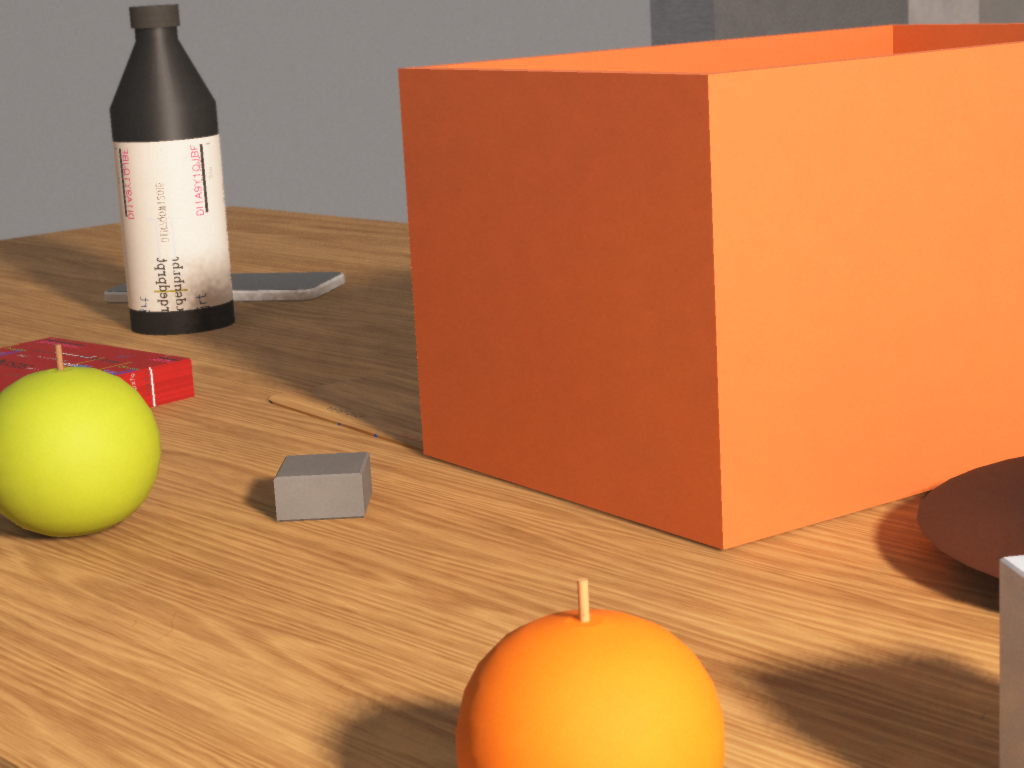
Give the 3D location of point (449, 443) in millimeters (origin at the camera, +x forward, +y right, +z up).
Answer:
(831, -27, -26)

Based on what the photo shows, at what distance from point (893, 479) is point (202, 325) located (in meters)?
0.567

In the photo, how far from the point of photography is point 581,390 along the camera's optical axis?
0.745 meters

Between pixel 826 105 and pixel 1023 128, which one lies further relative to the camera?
pixel 1023 128

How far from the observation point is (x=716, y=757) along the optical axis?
0.444 m

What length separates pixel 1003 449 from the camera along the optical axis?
772mm

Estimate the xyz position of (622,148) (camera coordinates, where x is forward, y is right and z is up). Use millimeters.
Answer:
(699, 40, 86)

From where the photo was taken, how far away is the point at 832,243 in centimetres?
70.0

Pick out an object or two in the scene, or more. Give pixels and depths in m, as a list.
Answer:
- bottle [170,185]: 1.163 m

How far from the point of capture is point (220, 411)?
3.164 ft

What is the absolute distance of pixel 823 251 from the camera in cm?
69.8

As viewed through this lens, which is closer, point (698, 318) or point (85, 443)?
point (698, 318)

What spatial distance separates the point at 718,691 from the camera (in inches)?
22.11

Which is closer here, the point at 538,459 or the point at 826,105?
the point at 826,105

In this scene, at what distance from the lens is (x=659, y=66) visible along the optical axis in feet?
2.907

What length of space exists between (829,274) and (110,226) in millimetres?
1149

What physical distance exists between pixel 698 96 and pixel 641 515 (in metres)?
0.165

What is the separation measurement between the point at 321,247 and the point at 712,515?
88.0cm
